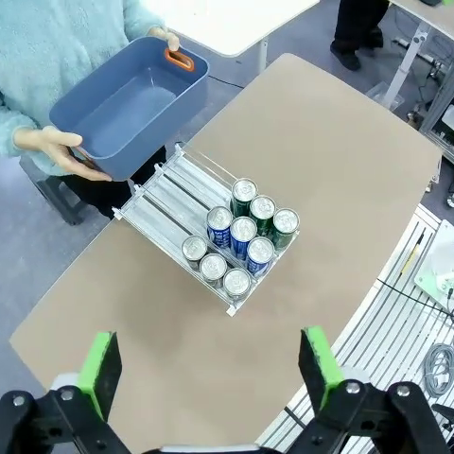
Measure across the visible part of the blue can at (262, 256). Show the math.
Physical size: about 4.6 cm
Edges: (248, 255), (273, 258)
Apparent size = sqrt((273 - 248)^2 + (258 - 255)^2) = 25 px
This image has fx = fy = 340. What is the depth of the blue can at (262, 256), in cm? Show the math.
Depth = focal length * physical size / apparent size = 340 * 4.6 / 25 = 62.6 cm
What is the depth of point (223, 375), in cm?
69.1
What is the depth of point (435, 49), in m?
2.197
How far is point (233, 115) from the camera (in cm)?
90.9
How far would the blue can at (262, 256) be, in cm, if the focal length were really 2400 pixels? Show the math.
Depth = focal length * physical size / apparent size = 2400 * 4.6 / 25 = 441.6 cm
